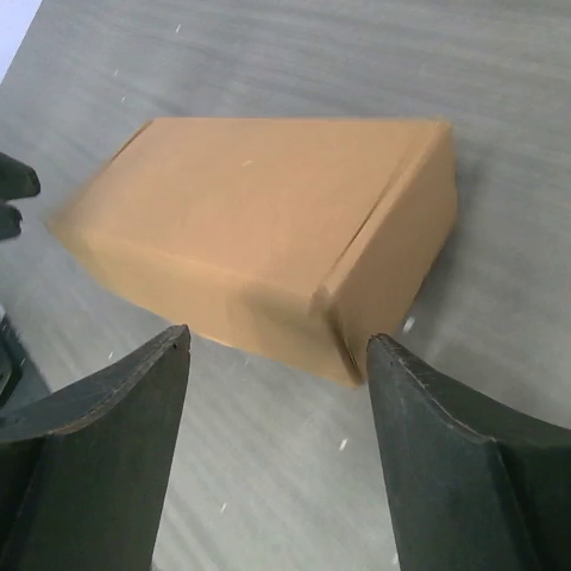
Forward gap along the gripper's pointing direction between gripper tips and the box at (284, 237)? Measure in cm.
3.0 cm.
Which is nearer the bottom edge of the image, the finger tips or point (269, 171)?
The finger tips.
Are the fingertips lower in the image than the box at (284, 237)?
Yep.
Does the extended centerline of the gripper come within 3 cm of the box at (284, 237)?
Yep.
